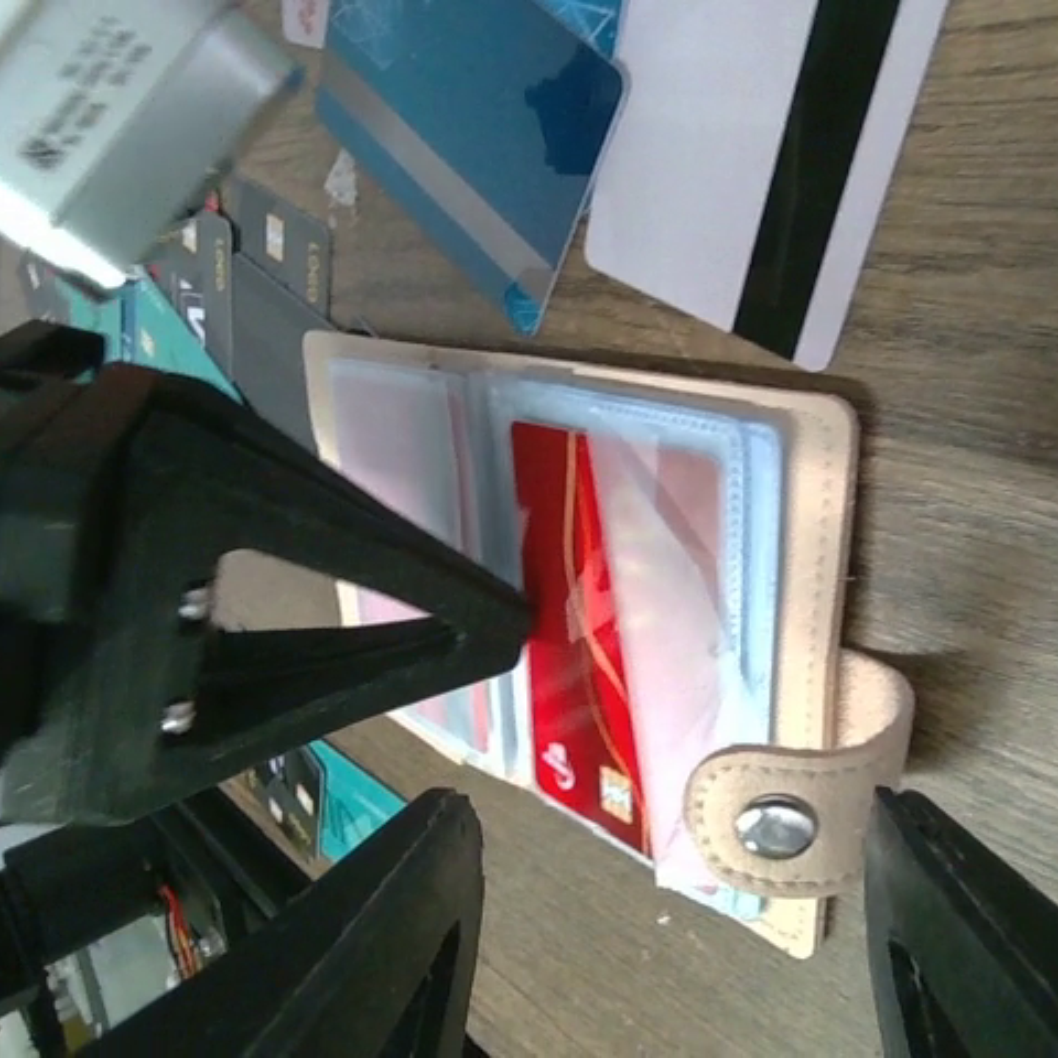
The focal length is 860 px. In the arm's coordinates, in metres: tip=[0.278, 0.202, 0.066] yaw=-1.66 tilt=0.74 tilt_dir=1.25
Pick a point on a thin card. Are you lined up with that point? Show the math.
Thin card: pixel (283, 241)
Going straight down, the gripper lands at: (785, 761)
Error right in the picture ≈ -0.181 m
Error up in the picture ≈ 0.069 m
Picture right, in the arm's axes = (cos(yaw), sin(yaw)) = (cos(-1.66), sin(-1.66)) = (-0.089, -0.996)
Picture up, in the arm's axes = (-sin(yaw), cos(yaw)) = (0.996, -0.089)
Move = error right × picture right + error up × picture up = -0.181 × (-0.089, -0.996) + 0.069 × (0.996, -0.089) = (0.085, 0.174) m
Goal = tip + move = (0.278, 0.202) + (0.085, 0.174) = (0.363, 0.376) m
Length of the move = √(0.085² + 0.174²) = 0.194 m
Lined up (within 0.02 m)? 0.194 ≥ 0.02, so no
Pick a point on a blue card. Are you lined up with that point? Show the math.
Blue card: pixel (470, 104)
Going straight down, the gripper lands at: (785, 761)
Error right in the picture ≈ -0.095 m
Error up in the picture ≈ 0.092 m
Picture right, in the arm's axes = (cos(yaw), sin(yaw)) = (cos(-1.66), sin(-1.66)) = (-0.089, -0.996)
Picture up, in the arm's axes = (-sin(yaw), cos(yaw)) = (0.996, -0.089)
Move = error right × picture right + error up × picture up = -0.095 × (-0.089, -0.996) + 0.092 × (0.996, -0.089) = (0.100, 0.086) m
Goal = tip + move = (0.278, 0.202) + (0.100, 0.086) = (0.378, 0.288) m
Length of the move = √(0.100² + 0.086²) = 0.132 m
Lined up (within 0.02 m)? 0.132 ≥ 0.02, so no
